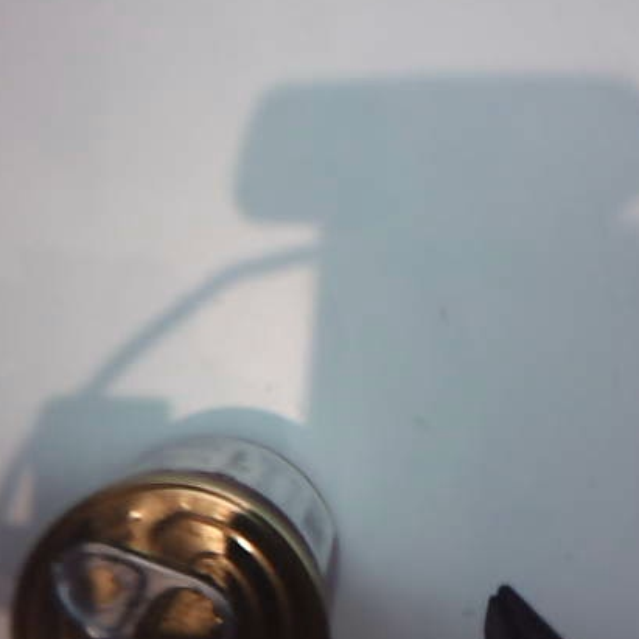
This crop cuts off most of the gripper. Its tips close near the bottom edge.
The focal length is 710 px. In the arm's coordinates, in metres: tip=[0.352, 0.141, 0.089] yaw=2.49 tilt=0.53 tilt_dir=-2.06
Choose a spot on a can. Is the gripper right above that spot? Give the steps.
Can: at (174, 591)
Going straight down, the gripper lands at: (254, 561)
Error right in the picture ≈ -0.013 m
Error up in the picture ≈ -0.006 m
Picture right, in the arm's axes = (cos(yaw), sin(yaw)) = (cos(2.49), sin(2.49)) = (-0.795, 0.606)
Picture up, in the arm's axes = (-sin(yaw), cos(yaw)) = (-0.606, -0.795)
Move = error right * picture right + error up * picture up = -0.013 * (-0.795, 0.606) + (-0.006) * (-0.606, -0.795) = (0.014, -0.003) m
Goal = tip + move = (0.352, 0.141) + (0.014, -0.003) = (0.366, 0.138) m
Length of the move = sqrt(0.014^2 + (-0.003)^2) = 0.014 m
Lined up (within 0.02 m)? 0.014 < 0.02, so yes
